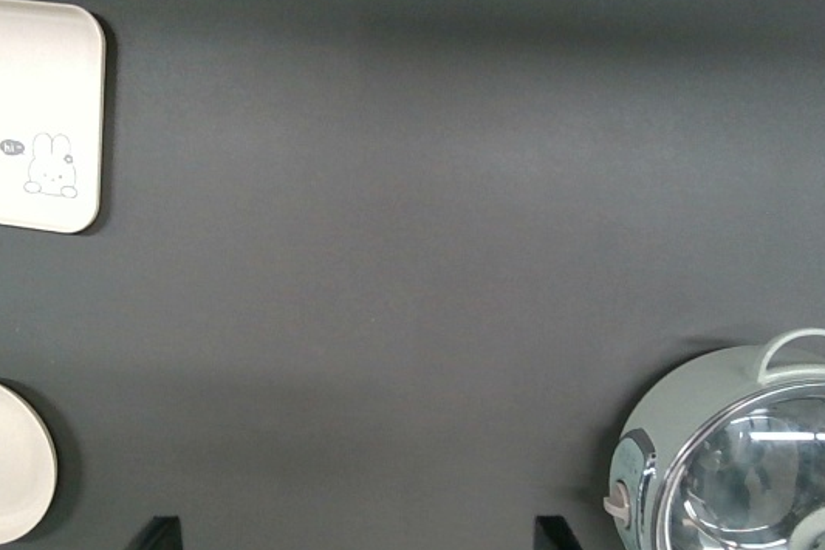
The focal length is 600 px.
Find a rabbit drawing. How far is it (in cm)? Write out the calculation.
Position in the image: (50, 169)
Edge pixels: (50, 193), (58, 135)
Size in pixels = sqrt((58 - 50)^2 + (193 - 135)^2) = 59 px
True size: about 6.0 cm
Distance from the camera = focal length * true size / size in pixels = 600 * 6.0 / 59 = 61.0 cm
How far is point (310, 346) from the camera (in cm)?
61.4
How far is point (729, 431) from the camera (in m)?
0.538
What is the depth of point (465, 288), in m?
0.585
